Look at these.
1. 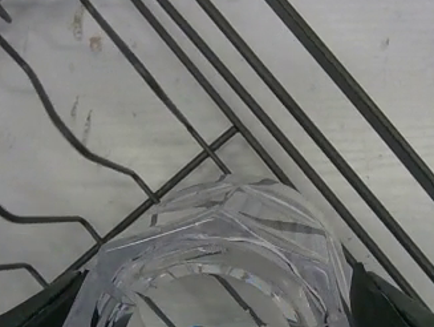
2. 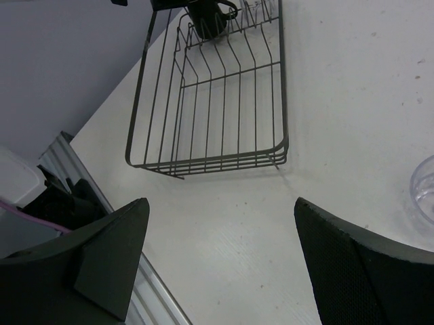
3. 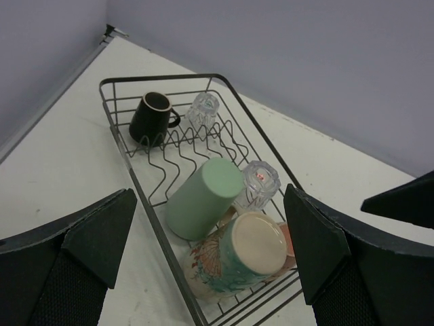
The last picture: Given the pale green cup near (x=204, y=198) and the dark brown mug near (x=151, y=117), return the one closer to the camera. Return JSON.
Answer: {"answer": "pale green cup"}
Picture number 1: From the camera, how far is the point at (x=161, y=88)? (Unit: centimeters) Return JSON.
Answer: {"answer_cm": 24.4}
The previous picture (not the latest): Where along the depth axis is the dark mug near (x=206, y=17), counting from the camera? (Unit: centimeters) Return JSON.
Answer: {"answer_cm": 51.2}
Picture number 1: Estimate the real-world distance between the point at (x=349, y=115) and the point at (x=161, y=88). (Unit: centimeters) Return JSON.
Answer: {"answer_cm": 8.6}
